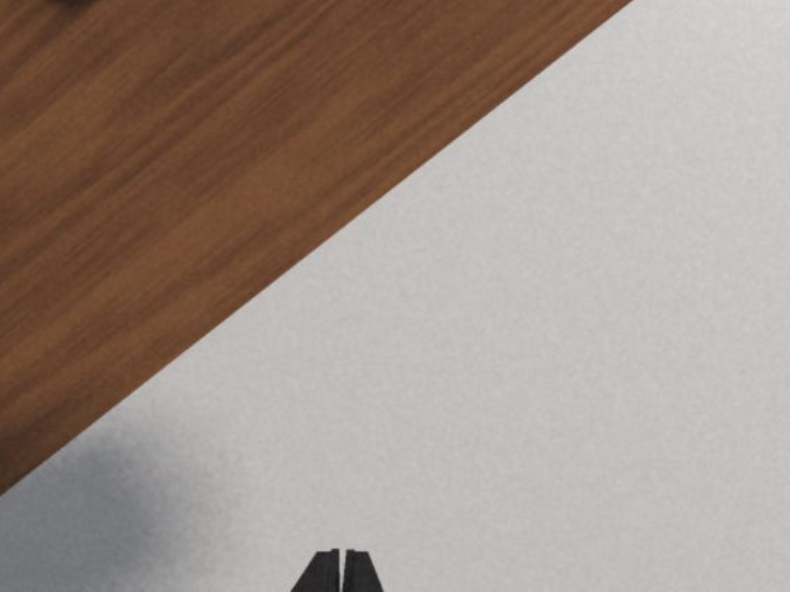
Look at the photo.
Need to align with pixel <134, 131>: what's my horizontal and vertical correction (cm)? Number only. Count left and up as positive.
[+7.1, +4.8]
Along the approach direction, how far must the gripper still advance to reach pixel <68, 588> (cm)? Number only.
15.5
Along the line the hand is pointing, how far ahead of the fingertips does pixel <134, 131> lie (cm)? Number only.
15.7
